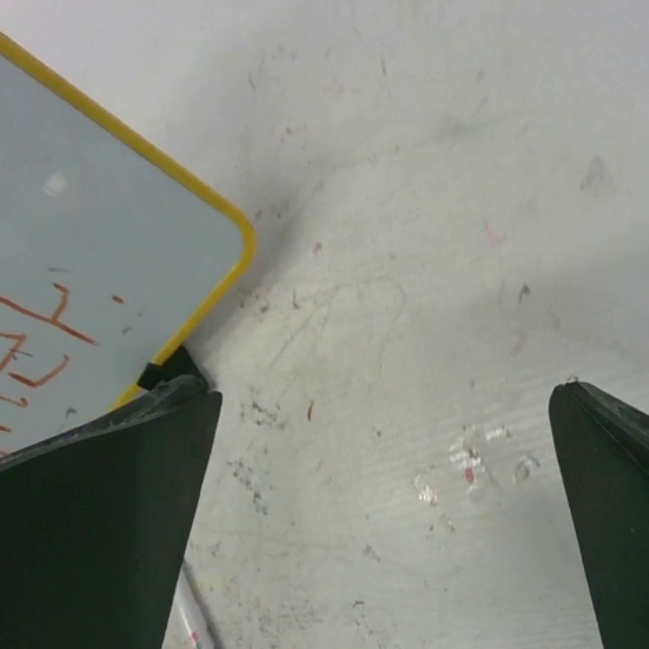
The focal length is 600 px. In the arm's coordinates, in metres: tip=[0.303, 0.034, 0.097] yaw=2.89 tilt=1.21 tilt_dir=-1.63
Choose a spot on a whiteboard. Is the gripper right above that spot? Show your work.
Whiteboard: pixel (29, 256)
Spot straight below the gripper: (496, 426)
Error right in the picture ≈ -0.169 m
Error up in the picture ≈ 0.069 m
Picture right, in the arm's axes = (cos(yaw), sin(yaw)) = (cos(2.89), sin(2.89)) = (-0.969, 0.249)
Picture up, in the arm's axes = (-sin(yaw), cos(yaw)) = (-0.249, -0.969)
Move = error right · picture right + error up · picture up = -0.169 · (-0.969, 0.249) + 0.069 · (-0.249, -0.969) = (0.147, -0.109) m
Goal = tip + move = (0.303, 0.034) + (0.147, -0.109) = (0.450, -0.075) m
Distance to move = √(0.147² + (-0.109)²) = 0.183 m
Lined up (within 0.02 m)? 0.183 ≥ 0.02, so no
